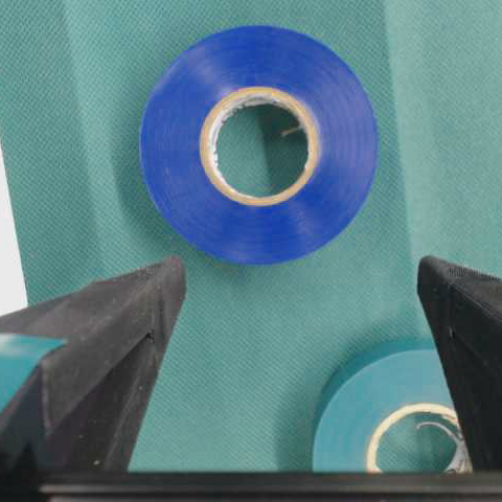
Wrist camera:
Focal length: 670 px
Query: Depth of the blue tape roll at (248, 58) from the viewer?
a. 3 centimeters
b. 5 centimeters
c. 21 centimeters
d. 10 centimeters
Result: c
Query: How far should the jaws open to grab the blue tape roll at (248, 58)?
a. 13 centimeters
b. 22 centimeters
c. 38 centimeters
d. 7 centimeters
Result: d
